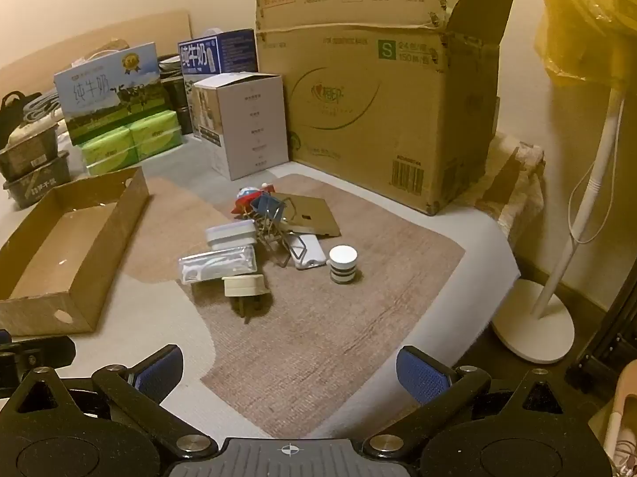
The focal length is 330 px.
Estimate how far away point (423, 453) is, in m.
0.05
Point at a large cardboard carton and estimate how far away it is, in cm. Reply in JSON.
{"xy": [378, 110], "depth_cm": 43.2}
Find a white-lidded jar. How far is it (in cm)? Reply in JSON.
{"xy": [342, 264], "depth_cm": 35.7}
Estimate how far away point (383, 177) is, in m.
0.50
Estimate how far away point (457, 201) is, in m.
0.49
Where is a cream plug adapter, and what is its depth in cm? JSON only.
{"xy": [244, 286], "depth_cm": 33.2}
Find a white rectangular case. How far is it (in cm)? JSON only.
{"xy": [230, 232], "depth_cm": 38.1}
